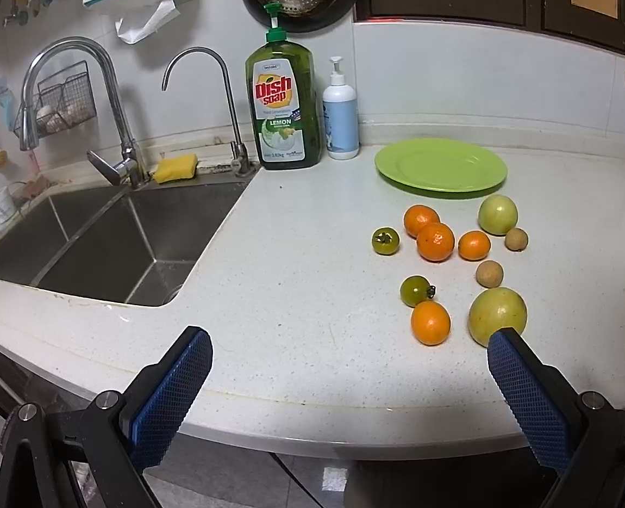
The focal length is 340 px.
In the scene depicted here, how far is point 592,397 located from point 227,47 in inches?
28.66

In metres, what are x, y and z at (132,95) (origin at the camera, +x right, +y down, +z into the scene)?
(-0.446, -0.368, 0.658)

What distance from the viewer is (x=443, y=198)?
0.45 m

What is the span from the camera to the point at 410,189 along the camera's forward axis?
1.572 feet

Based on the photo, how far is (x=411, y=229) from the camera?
14.38 inches

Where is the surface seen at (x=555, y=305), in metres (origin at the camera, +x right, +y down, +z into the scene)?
(0.235, 0.055, 0.262)

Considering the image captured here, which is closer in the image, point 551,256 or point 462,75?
point 551,256

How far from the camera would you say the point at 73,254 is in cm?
52.9

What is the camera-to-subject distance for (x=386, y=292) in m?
0.32

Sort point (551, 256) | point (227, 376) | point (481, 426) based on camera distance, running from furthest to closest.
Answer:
1. point (551, 256)
2. point (227, 376)
3. point (481, 426)

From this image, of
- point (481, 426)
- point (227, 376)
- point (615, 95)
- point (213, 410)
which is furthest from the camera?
point (615, 95)

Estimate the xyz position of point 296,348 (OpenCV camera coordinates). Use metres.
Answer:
(-0.015, 0.081, 0.281)

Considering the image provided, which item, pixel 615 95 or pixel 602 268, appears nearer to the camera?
pixel 602 268

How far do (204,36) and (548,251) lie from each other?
2.354 ft

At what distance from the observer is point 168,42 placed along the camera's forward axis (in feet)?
1.87

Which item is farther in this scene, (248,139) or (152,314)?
(248,139)

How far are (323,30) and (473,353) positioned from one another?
589 millimetres

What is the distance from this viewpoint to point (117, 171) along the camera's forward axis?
0.60 m

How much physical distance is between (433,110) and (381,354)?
1.724 ft

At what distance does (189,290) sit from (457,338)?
0.922 feet

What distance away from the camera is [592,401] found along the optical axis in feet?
0.18

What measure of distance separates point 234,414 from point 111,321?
0.660 ft

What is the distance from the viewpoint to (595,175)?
0.46 m
